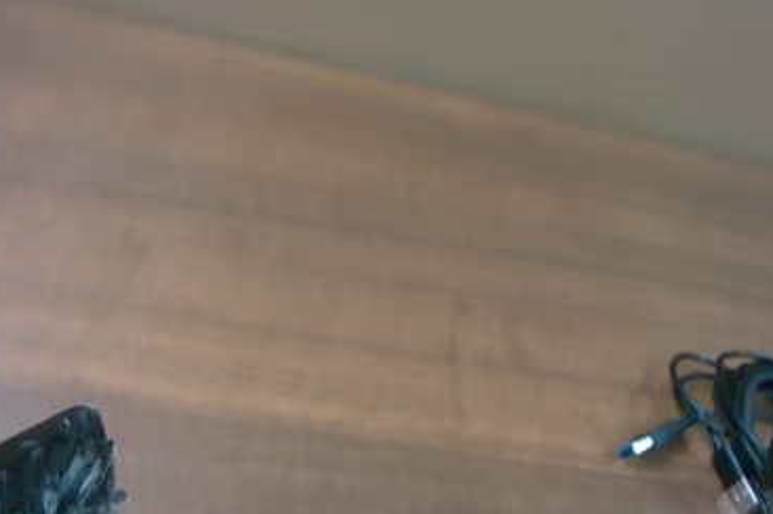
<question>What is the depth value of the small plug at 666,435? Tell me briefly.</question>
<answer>Its depth is about 32.4 centimetres.</answer>
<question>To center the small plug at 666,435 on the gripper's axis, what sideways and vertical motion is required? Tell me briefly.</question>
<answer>You'd move 10.5 centimetres right and 16.7 centimetres down.</answer>
